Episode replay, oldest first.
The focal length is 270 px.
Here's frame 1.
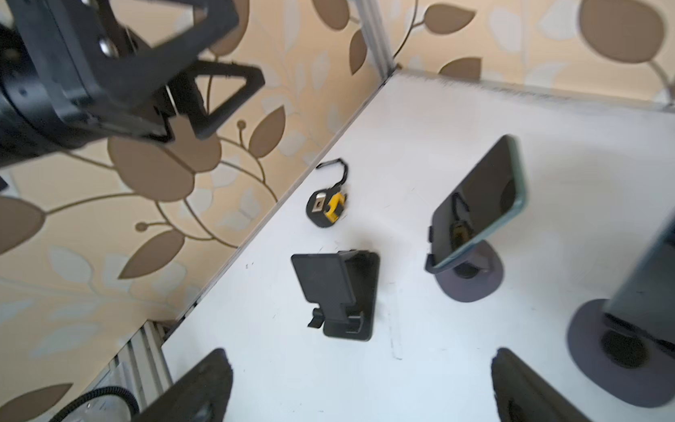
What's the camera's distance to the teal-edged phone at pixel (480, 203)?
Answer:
23.4 cm
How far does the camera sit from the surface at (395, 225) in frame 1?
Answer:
41.9 cm
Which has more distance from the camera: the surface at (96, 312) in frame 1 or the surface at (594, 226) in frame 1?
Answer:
the surface at (96, 312) in frame 1
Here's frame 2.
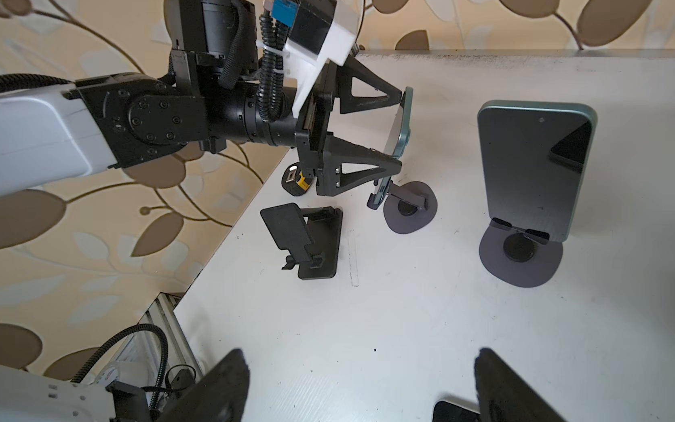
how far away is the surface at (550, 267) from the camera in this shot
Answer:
28.2 cm
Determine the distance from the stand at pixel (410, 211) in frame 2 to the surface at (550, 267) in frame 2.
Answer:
18.2 cm
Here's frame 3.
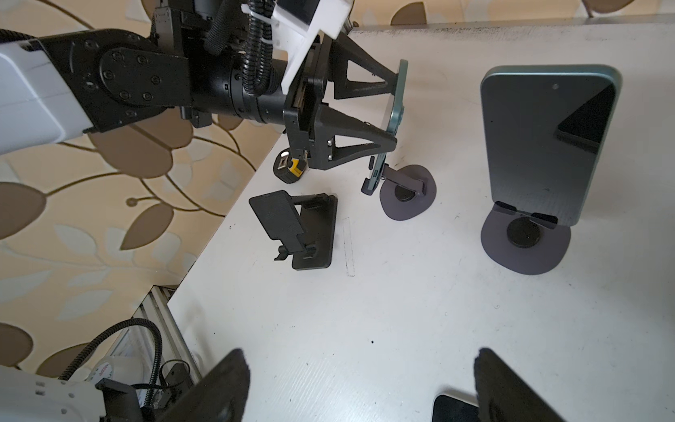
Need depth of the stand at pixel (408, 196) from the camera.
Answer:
37.9 cm
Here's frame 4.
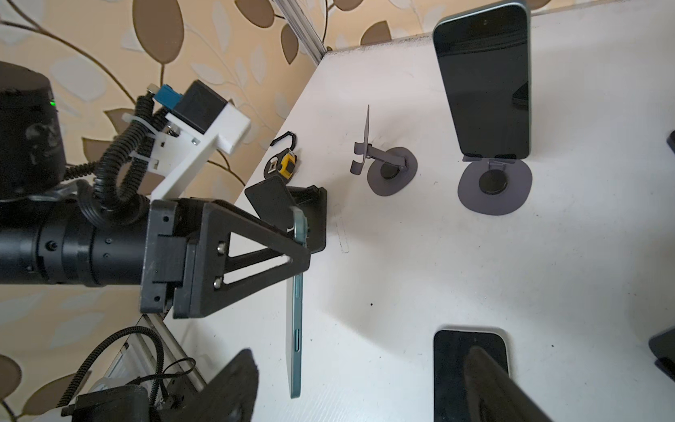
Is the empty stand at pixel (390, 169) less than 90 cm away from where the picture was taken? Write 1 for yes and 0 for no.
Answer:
1
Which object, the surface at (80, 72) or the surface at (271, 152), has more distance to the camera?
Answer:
the surface at (271, 152)
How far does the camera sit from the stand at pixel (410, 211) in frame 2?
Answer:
40.2 cm
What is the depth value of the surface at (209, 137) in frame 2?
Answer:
26.1 cm
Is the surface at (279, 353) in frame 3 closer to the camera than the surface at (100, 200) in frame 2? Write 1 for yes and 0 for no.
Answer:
1
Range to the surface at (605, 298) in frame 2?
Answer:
24.7 cm
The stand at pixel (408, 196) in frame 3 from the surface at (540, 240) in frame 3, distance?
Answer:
16.4 cm
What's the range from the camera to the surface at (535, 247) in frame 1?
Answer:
31.3 cm
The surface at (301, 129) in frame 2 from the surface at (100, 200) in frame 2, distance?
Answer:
48.4 cm
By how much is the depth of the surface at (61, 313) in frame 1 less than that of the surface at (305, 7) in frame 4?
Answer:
22.2 cm
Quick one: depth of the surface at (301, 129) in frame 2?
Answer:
24.4 cm
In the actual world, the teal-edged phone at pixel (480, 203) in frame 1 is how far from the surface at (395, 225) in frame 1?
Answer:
19.1 cm
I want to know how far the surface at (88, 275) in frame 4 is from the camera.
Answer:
18.7 cm
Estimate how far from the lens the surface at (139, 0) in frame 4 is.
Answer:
51.3 cm
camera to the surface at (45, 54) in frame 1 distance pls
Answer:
13.9 cm
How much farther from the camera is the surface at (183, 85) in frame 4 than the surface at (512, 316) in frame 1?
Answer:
29.9 cm
